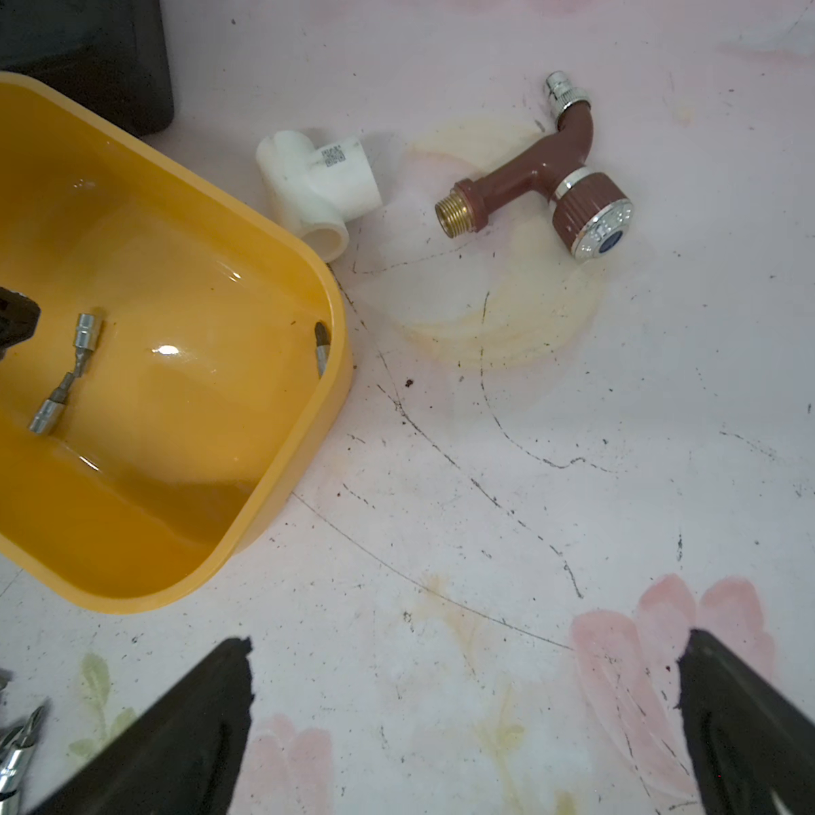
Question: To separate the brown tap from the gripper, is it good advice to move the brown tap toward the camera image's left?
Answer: no

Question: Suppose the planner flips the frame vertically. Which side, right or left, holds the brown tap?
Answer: right

